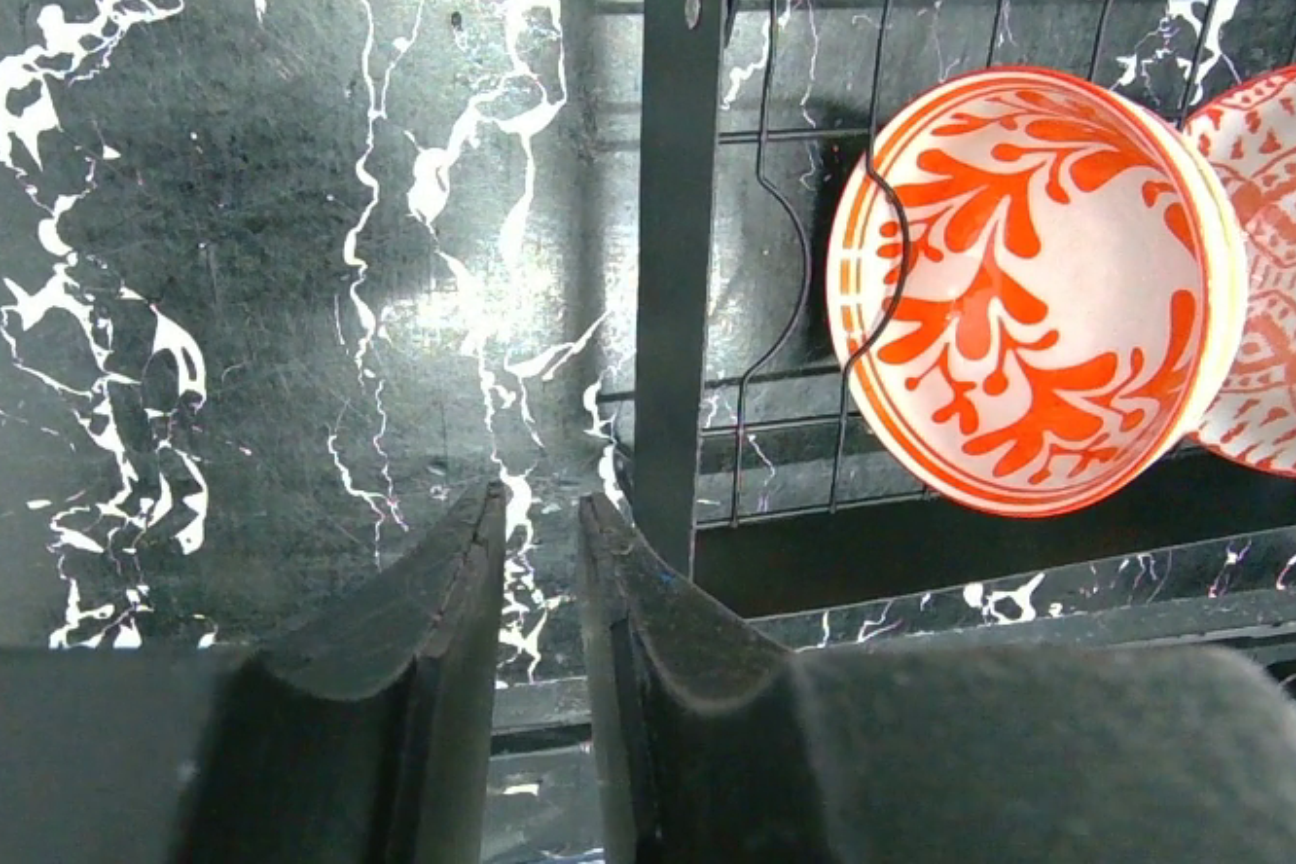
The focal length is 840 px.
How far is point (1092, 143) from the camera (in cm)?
21.3
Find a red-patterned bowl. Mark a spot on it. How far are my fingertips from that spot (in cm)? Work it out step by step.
Where the fingertips would meet: pixel (537, 505), depth ≈ 14.9 cm
Red-patterned bowl: pixel (1028, 382), depth ≈ 24.0 cm
Ahead = object depth − fingertip depth = 24.0 − 14.9 = 9.1 cm
Right of the fingertips ≈ 13.9 cm
Down from the fingertips ≈ -2.4 cm
Total distance = √(ahead² + right² + down²) = √(9.1² + 13.9² + (-2.4)²) = 16.8 cm
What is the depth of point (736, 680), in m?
0.069
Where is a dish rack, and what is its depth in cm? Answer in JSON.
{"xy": [849, 538], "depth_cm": 30.1}
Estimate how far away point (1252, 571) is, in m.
0.382
